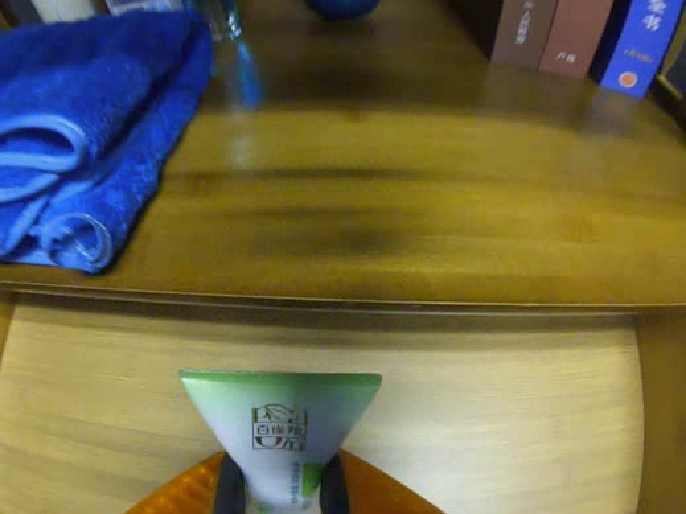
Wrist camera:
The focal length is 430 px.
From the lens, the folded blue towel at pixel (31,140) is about 13.8 centimetres away.
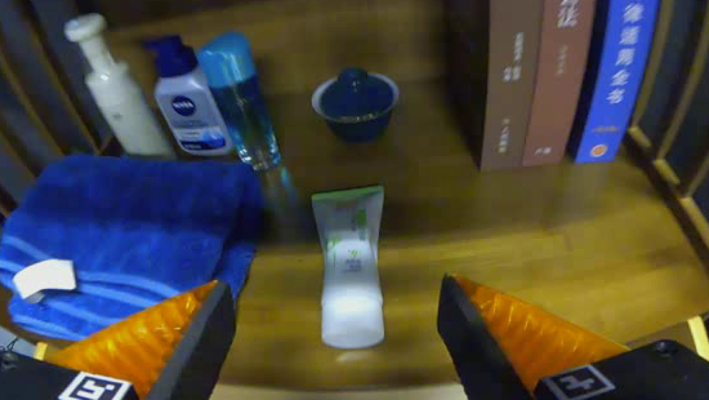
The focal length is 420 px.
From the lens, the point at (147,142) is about 35.5 centimetres away.
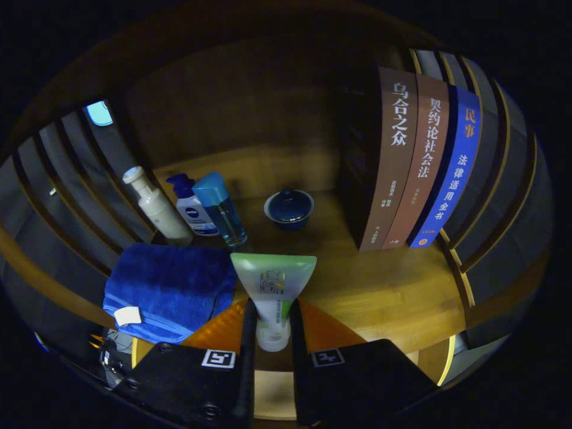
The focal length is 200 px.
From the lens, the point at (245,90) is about 24.0 centimetres away.
